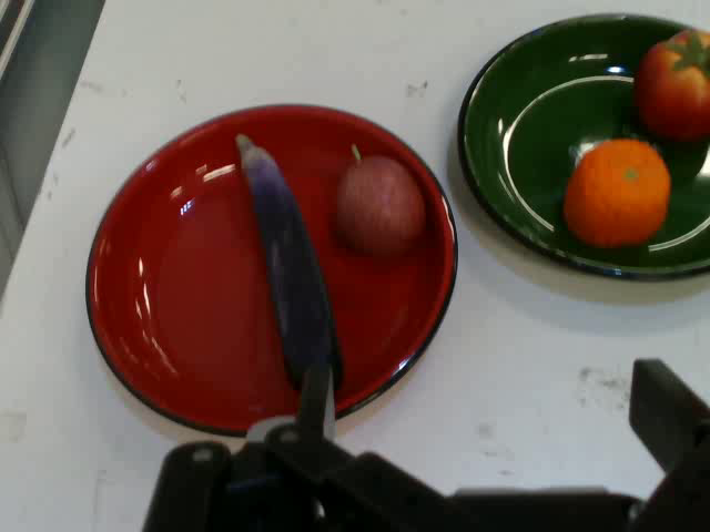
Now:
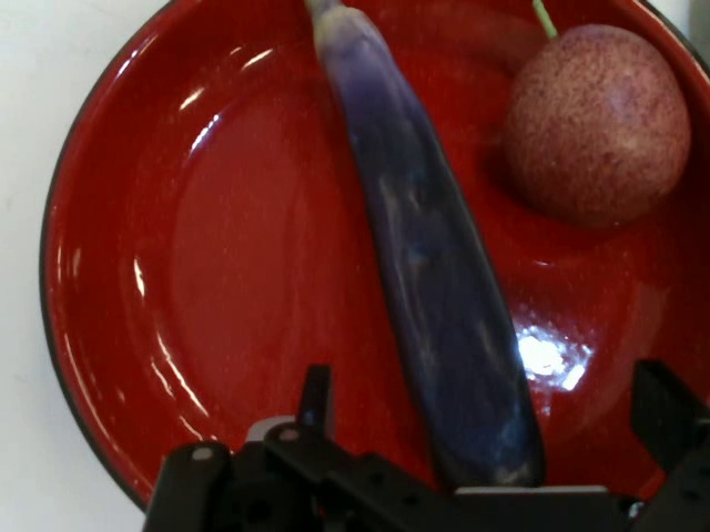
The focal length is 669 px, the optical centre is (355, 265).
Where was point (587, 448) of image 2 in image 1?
[371, 369]
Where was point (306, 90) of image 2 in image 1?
[240, 190]
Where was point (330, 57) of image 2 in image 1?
[248, 172]
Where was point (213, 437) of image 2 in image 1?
[173, 371]
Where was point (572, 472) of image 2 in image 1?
[361, 379]
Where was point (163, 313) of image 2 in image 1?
[150, 307]
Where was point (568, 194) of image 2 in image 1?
[360, 237]
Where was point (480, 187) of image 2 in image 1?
[331, 241]
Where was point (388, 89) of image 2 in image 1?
[276, 187]
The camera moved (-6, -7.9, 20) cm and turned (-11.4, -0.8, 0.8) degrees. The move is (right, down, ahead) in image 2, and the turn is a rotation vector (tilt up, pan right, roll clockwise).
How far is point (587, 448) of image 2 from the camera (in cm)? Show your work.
Match in image 1: (371, 369)
Lens distortion: small
Without the rotation = (371, 369) rotated by (11.4, 0.8, -0.8) degrees = (381, 235)
Shift in y = 235 - 448 = -213 px
Pixels from centre = 235 - 265 = -30 px
Depth = (focal length · move down - pixels from centre · move ahead) / shift = (669 · (-7.9) - (-30) · 20) / (-213) = (-5285.1 - (-600)) / (-213) = -4685.1 / (-213) = 22.0 cm
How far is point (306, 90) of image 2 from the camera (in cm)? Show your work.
Match in image 1: (240, 190)
Lens distortion: small
Without the rotation = (240, 190) rotated by (11.4, 0.8, -0.8) degrees = (243, 52)
Shift in x = 243 - 306 = -63 px
Pixels from centre = 243 - 355 = -112 px
Depth = (focal length · move right - pixels from centre · move ahead) / shift = (669 · (-6) - (-112) · 20) / (-63) = (-4014 - (-2240)) / (-63) = -1774 / (-63) = 28.2 cm
